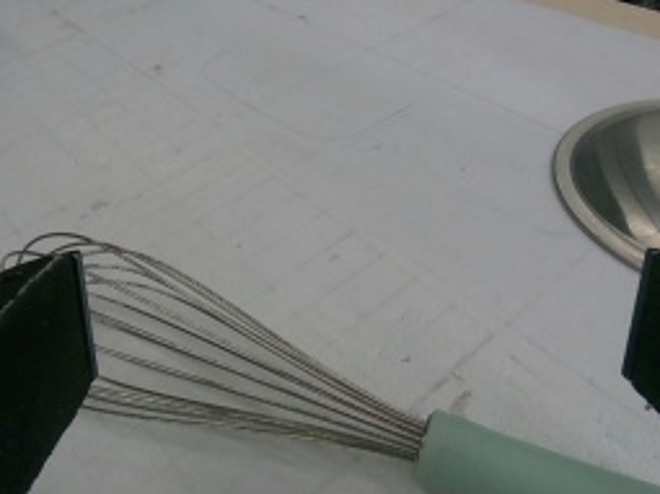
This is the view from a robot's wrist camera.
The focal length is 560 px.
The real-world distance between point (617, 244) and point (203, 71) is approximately 274 millimeters.
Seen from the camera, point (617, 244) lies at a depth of 243 millimeters.
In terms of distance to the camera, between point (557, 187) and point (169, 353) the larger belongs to point (557, 187).
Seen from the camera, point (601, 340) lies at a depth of 213 millimeters.
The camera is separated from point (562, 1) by 425 millimeters.
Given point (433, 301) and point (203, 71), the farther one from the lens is point (203, 71).
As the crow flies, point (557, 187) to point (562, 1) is 223 millimeters.
